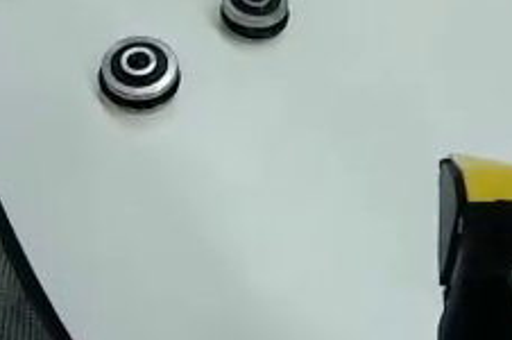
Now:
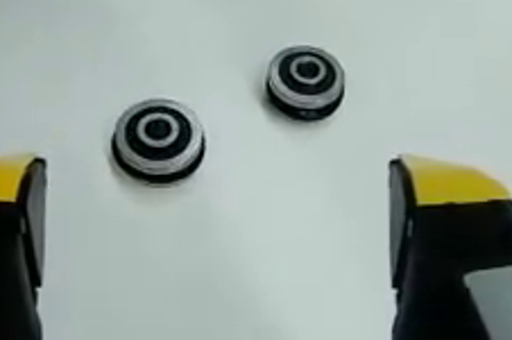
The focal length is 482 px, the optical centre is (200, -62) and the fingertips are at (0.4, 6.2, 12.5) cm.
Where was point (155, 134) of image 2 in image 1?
[136, 66]
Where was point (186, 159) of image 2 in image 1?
[166, 85]
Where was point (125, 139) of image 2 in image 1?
[111, 72]
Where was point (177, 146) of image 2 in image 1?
[156, 74]
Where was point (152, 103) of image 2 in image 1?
[130, 39]
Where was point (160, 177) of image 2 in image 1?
[145, 102]
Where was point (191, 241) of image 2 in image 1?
[177, 163]
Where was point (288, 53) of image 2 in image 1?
out of view
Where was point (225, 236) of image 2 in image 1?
[205, 155]
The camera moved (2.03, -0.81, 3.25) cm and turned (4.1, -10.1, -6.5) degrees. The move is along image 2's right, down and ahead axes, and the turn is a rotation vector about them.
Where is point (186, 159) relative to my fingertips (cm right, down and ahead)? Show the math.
Same point in image 1: (166, 85)
Lens distortion: large, but it mostly cancels out here
With the camera's turn undone = (166, 85) rotated by (-4.1, 10.1, 6.5) degrees = (232, 124)
Shift in x = 232 − 186 = 46 px
Pixels from centre = 232 − 200 = 32 px
Depth = (focal length × move right − pixels from centre × move ahead) / shift = (482 × 2.03 − 32 × 3.25) / 46 = (978.46 − 104) / 46 = 874.46 / 46 = 19.0 cm
Right of the camera ≈ -0.6 cm
Down from the camera ≈ 9.4 cm
Offset = (right, down, depth) − fingertips = (-0.6, 9.4, 19.0) − (0.4, 6.2, 12.5) = (-1.0, 3.2, 6.5) cm
Would closing now pinch that exact spot? no
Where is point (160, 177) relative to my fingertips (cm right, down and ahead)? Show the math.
Same point in image 1: (145, 102)
Lens distortion: large, but it mostly cancels out here
With the camera's turn undone = (145, 102) rotated by (-4.1, 10.1, 6.5) degrees = (209, 137)
Shift in x = 209 − 160 = 49 px
Pixels from centre = 209 − 200 = 9 px
Depth = (focal length × move right − pixels from centre × move ahead) / shift = (482 × 2.03 − 9 × 3.25) / 49 = (978.46 − 29.25) / 49 = 949.21 / 49 = 19.4 cm
Right of the camera ≈ -1.8 cm
Down from the camera ≈ 10.6 cm
Offset = (right, down, depth) − fingertips = (-1.8, 10.6, 19.4) − (0.4, 6.2, 12.5) = (-2.2, 4.4, 6.9) cm
Would closing now pinch that exact spot? no
